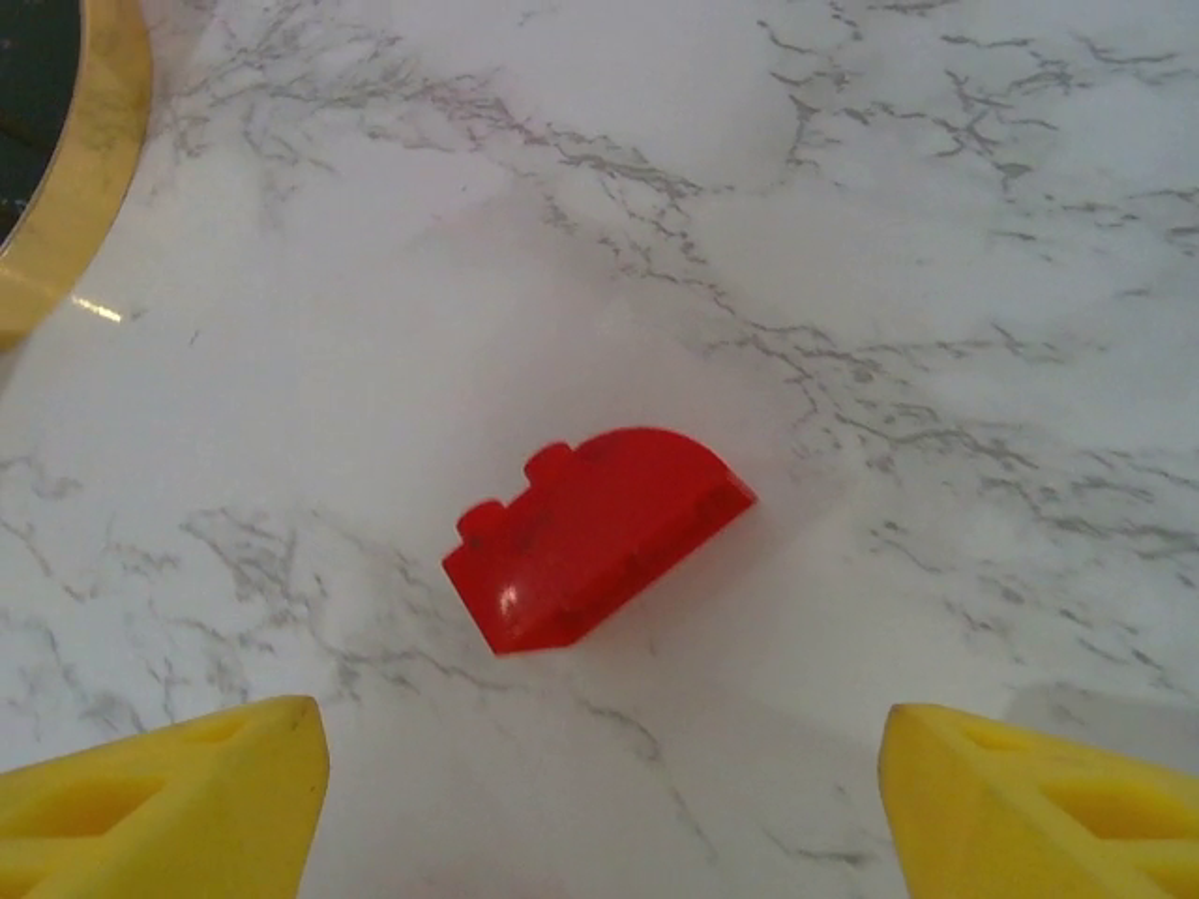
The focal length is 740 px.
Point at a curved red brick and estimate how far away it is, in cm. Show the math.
Position in the image: (594, 536)
Opposite edges: (471, 612), (695, 440)
Apparent size = √((695 − 471)² + (612 − 440)²) = 282 px
True size ≈ 4.6 cm
Distance = focal length × true size ÷ apparent size = 740 × 4.6 ÷ 282 = 12.1 cm
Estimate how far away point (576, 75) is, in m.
0.17
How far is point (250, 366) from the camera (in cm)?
18.9
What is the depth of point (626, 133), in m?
0.16
